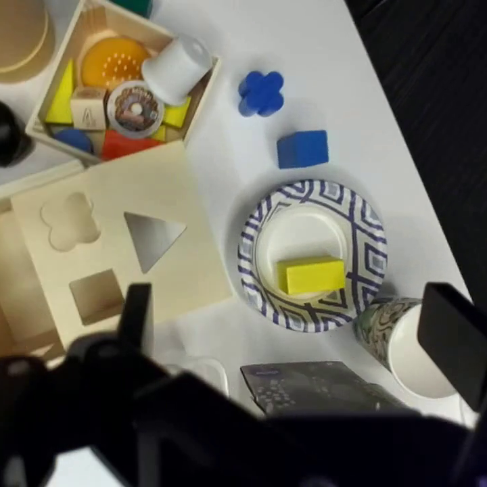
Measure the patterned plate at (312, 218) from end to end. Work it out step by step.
True span ≈ 14.9 cm
Edge pixels: (312, 180), (312, 331)
Apparent span = 331 − 180 = 151 px
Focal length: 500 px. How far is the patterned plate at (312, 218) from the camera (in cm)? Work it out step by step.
Depth = focal length × true span ÷ apparent span = 500 × 14.9 ÷ 151 = 49.3 cm
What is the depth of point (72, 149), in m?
0.430
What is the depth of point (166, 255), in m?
0.370
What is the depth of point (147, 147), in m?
0.456
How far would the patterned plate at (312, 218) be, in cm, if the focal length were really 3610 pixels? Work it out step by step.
Depth = focal length × true span ÷ apparent span = 3610 × 14.9 ÷ 151 = 356.2 cm
